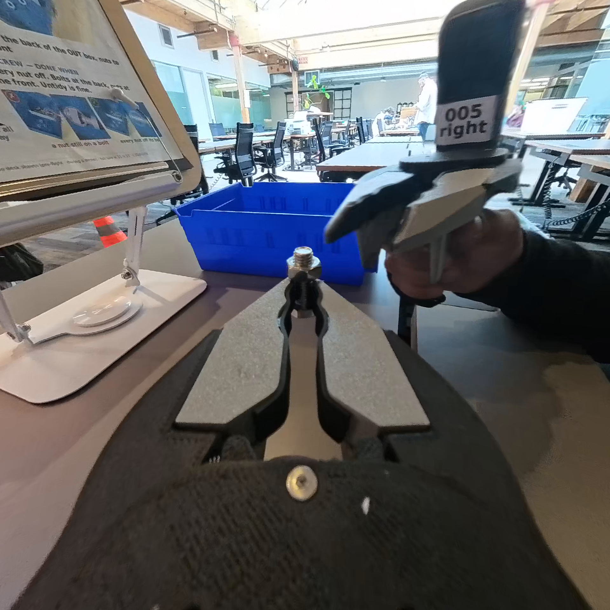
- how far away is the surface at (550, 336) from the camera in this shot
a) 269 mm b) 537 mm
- a) 269 mm
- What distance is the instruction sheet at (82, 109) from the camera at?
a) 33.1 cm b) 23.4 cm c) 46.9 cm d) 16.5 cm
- b) 23.4 cm
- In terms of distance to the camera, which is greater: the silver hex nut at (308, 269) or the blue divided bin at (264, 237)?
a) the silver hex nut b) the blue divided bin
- b) the blue divided bin
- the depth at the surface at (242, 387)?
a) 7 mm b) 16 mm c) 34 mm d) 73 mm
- d) 73 mm
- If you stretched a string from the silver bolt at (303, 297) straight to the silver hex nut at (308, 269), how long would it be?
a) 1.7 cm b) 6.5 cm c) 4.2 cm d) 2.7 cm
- a) 1.7 cm
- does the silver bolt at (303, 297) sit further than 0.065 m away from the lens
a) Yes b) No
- a) Yes
